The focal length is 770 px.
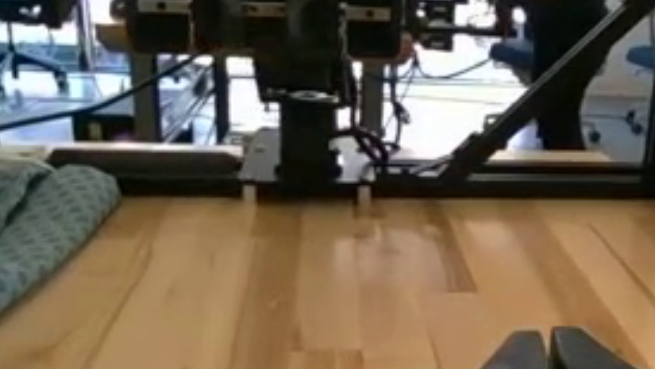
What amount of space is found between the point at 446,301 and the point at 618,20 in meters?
0.356

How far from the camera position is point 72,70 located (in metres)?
4.904

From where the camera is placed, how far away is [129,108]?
2.737 metres

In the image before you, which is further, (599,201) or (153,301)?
(599,201)

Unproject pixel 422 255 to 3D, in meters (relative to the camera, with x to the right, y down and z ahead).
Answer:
(0.079, 0.059, 0.631)

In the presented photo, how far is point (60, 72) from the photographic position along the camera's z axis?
15.626ft

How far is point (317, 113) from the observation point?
75.9 cm

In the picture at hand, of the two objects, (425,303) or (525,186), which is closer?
(425,303)

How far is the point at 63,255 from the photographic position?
0.617 m

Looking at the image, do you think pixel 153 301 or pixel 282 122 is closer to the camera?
pixel 153 301

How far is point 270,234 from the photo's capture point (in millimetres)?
673

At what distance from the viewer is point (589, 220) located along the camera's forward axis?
2.343ft

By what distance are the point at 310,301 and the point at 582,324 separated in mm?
191

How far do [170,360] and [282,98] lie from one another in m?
0.333

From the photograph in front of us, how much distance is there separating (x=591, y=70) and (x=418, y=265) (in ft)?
0.934

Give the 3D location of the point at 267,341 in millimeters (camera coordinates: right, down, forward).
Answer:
(-36, 100, 500)

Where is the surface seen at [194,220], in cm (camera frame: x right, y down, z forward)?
(-11.2, 3.2, 71.1)

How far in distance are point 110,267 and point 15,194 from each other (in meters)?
0.131

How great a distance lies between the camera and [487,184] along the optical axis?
77.1 centimetres

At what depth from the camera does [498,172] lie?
0.802m

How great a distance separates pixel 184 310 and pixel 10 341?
10.2cm
